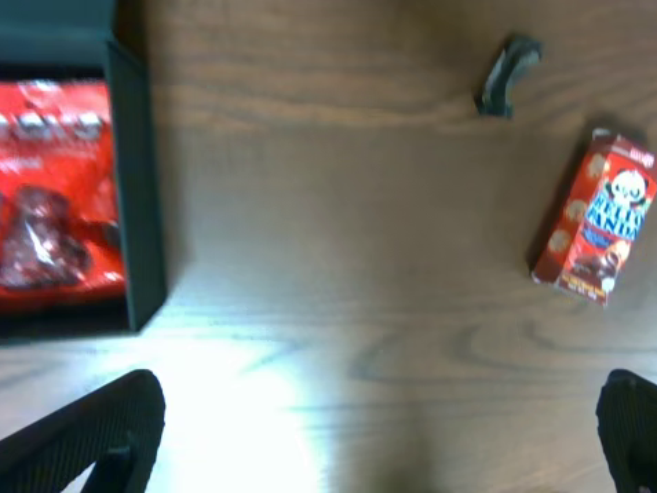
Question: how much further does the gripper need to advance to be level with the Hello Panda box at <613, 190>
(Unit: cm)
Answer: 30.3

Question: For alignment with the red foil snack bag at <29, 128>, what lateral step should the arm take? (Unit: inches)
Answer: left: 8.9

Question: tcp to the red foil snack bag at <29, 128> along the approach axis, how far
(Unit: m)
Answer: 0.217

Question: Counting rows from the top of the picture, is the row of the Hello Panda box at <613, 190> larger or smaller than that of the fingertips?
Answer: smaller

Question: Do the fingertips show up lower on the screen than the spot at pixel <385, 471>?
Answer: no

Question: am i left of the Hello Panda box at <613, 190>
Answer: yes

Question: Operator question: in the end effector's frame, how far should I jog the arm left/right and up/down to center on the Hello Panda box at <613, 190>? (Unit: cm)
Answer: right: 20.4 / down: 4.9

